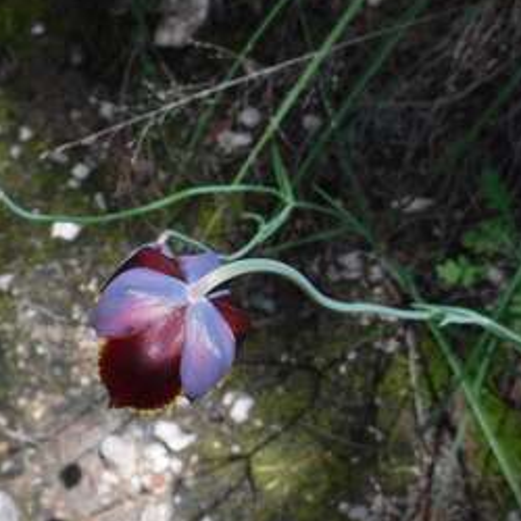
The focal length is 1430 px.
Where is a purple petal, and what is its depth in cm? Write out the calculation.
Pixel: (205, 349)
Opposite edges: (199, 397), (209, 303)
Apparent span = sqrt((209 - 199)**2 + (397 - 303)**2) = 95 px
Physical span ~ 2.4 cm
Depth = focal length * physical span / apparent span = 1430 * 2.4 / 95 = 36.1 cm
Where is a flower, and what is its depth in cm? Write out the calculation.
Pixel: (163, 330)
Opposite edges: (149, 407), (180, 255)
Apparent span = sqrt((180 - 149)**2 + (407 - 255)**2) = 155 px
Physical span ~ 4.0 cm
Depth = focal length * physical span / apparent span = 1430 * 4.0 / 155 = 36.9 cm
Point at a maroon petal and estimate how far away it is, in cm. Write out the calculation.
Pixel: (144, 365)
Opposite edges: (111, 405), (184, 309)
Apparent span = sqrt((184 - 111)**2 + (405 - 309)**2) = 121 px
Physical span ~ 3.1 cm
Depth = focal length * physical span / apparent span = 1430 * 3.1 / 121 = 36.6 cm
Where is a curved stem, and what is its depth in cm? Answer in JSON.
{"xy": [399, 313], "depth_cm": 38.2}
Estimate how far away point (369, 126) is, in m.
0.583
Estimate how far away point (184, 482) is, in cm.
57.1
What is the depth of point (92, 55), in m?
0.622
